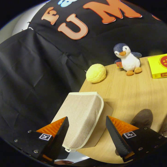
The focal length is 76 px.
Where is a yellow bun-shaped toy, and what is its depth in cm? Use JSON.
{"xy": [96, 73], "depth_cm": 52.9}
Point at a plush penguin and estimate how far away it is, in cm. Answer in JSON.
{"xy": [128, 60], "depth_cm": 38.6}
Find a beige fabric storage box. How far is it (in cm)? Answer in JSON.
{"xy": [81, 109], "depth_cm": 26.8}
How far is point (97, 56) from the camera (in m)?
0.773
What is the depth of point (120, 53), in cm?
36.8
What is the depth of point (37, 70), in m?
0.720
